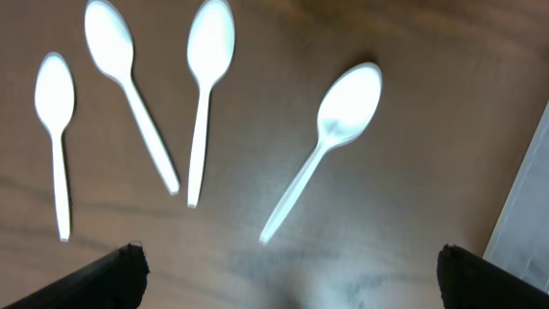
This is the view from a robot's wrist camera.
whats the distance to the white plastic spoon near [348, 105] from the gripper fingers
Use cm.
About 15.8cm

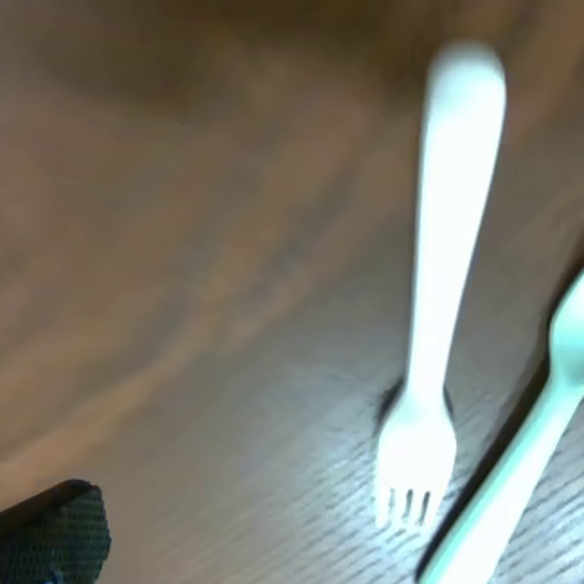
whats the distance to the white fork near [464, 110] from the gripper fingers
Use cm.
About 12.3cm

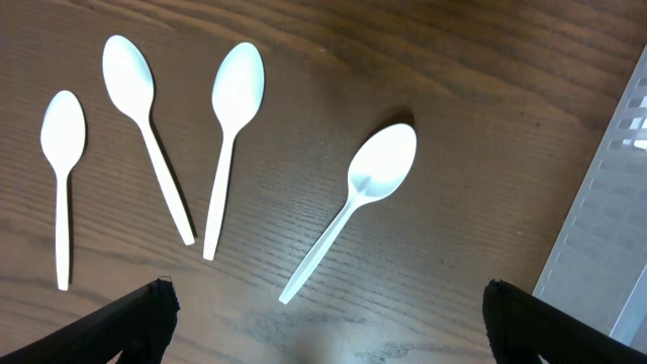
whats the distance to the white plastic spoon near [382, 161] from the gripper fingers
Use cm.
About 14.7cm

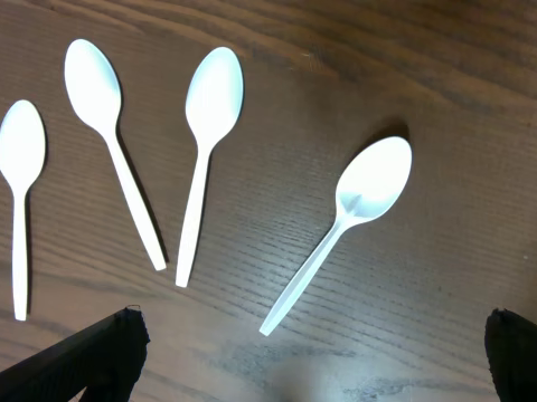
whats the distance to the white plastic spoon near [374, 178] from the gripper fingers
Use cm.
About 14.7cm

